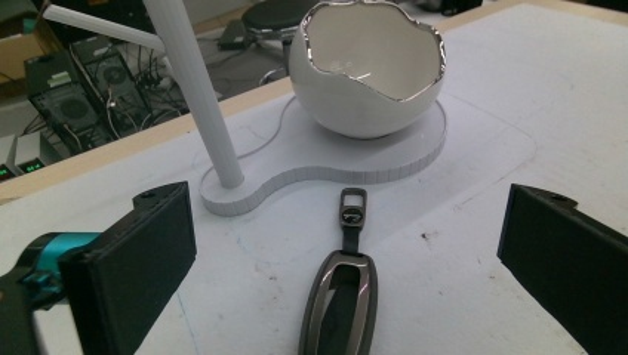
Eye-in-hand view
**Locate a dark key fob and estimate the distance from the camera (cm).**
column 341, row 296, 19.6 centimeters

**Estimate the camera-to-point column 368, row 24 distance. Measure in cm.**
30.2

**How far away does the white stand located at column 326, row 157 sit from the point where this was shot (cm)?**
28.6

